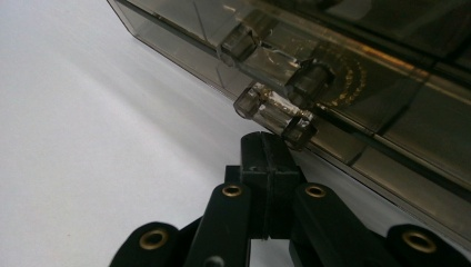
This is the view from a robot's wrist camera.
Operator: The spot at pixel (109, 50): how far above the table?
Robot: Around 0.0 cm
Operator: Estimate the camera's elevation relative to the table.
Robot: Around 11.1 cm
